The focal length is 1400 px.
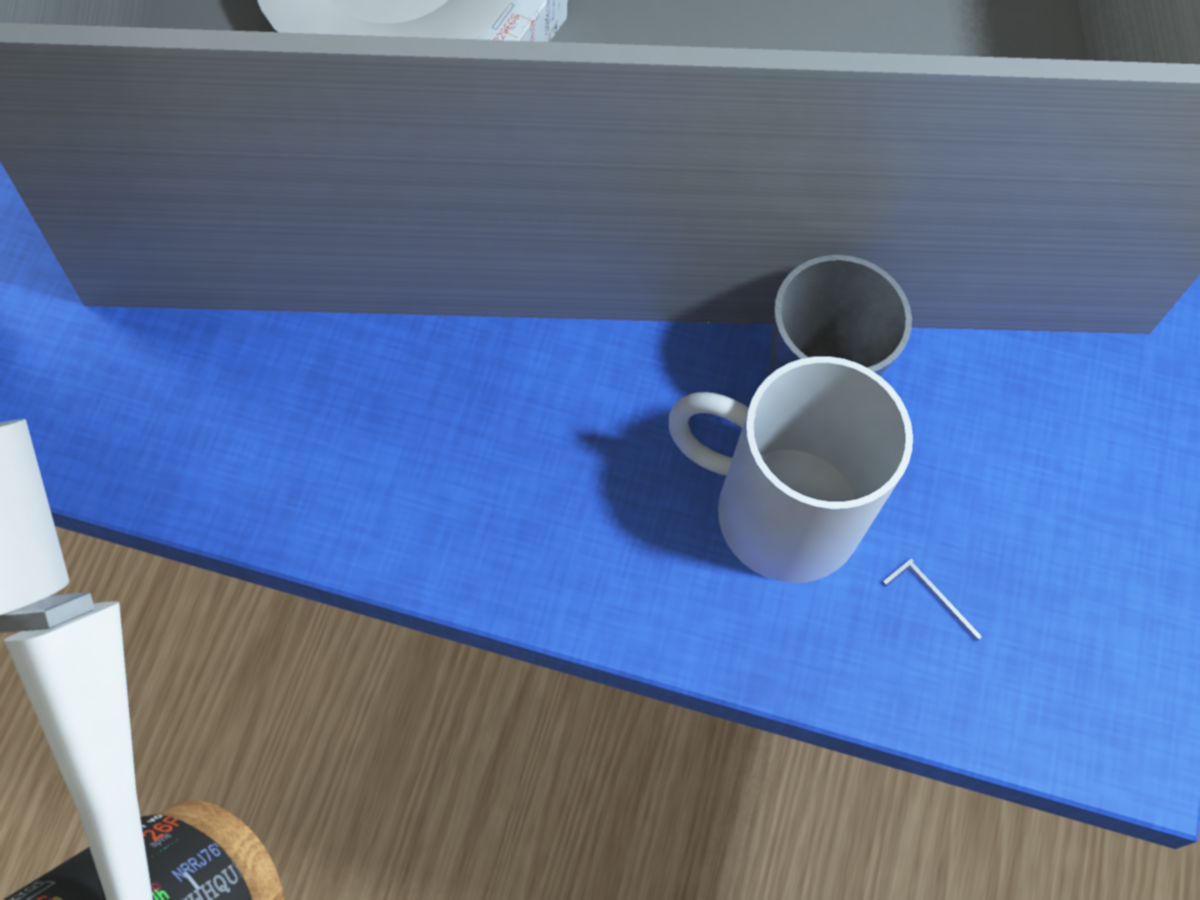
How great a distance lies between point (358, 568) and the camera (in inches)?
28.45

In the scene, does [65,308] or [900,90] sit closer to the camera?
[900,90]

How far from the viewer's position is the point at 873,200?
2.228 ft

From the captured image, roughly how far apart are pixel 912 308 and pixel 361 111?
32.7 cm

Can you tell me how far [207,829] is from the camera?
502 millimetres

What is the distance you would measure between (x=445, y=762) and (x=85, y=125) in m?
0.873

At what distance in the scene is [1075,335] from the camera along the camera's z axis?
0.799 m

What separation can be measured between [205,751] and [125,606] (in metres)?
0.174

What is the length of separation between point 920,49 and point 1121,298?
0.216m

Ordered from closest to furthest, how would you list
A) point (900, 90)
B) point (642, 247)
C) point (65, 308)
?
point (900, 90), point (642, 247), point (65, 308)

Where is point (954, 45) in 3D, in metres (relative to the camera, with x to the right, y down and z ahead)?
(0.221, -0.252, 0.876)

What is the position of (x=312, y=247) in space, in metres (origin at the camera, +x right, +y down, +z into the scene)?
(-0.147, -0.104, 0.720)

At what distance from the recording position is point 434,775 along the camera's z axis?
4.481 ft

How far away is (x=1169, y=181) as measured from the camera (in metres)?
0.664

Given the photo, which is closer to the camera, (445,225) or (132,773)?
(132,773)

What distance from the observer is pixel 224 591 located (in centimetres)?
143.0

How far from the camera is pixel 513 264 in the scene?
0.734 meters
